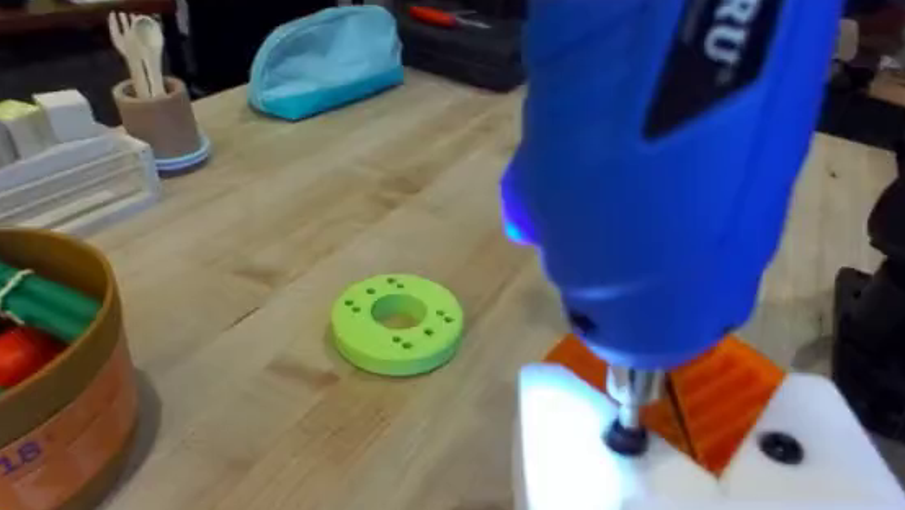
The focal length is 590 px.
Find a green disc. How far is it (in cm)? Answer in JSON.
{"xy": [394, 311], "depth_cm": 41.9}
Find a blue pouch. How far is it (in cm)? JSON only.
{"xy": [325, 64], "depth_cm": 68.7}
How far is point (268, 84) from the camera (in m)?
0.65
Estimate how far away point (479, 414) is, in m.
0.36
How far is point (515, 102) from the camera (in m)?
0.80
